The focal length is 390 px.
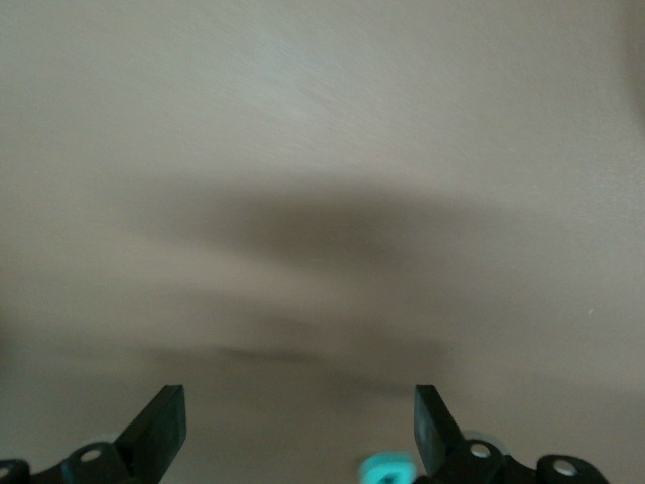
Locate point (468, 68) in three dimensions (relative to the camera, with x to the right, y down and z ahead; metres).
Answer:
(0.060, -0.075, 0.162)

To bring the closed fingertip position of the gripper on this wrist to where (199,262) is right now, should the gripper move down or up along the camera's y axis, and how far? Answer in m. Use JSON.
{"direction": "up", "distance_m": 0.055}

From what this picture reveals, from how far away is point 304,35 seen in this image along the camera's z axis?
159mm

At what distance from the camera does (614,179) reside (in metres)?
0.173

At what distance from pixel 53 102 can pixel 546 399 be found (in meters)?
0.268

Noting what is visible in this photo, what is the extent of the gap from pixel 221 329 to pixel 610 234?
18.7cm

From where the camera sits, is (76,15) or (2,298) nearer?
(76,15)

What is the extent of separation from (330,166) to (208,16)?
78 millimetres

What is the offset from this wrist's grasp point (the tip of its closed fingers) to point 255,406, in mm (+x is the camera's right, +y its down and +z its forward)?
(-25, 18, 31)

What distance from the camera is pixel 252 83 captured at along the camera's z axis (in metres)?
0.162

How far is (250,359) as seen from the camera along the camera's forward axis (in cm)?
19.0

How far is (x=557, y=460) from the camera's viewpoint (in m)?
0.098

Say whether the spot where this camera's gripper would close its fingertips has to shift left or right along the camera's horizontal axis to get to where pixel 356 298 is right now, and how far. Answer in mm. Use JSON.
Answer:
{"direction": "right", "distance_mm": 25}

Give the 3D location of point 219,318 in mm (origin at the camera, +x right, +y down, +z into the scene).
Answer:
(-50, 34, 185)

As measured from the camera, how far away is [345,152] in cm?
16.9

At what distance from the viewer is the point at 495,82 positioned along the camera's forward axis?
16.4 centimetres

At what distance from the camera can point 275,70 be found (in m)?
0.161

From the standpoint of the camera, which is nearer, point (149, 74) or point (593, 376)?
point (149, 74)

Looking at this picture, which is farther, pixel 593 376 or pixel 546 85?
pixel 593 376

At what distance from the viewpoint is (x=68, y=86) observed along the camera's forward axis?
16.2 centimetres

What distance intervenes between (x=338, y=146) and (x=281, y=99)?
3.1 cm

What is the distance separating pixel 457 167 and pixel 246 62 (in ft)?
0.328

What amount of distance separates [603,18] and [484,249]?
4.14 inches

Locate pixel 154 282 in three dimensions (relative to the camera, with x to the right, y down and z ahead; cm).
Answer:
(-7.9, 1.7, 18.1)

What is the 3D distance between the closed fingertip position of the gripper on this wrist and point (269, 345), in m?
0.033
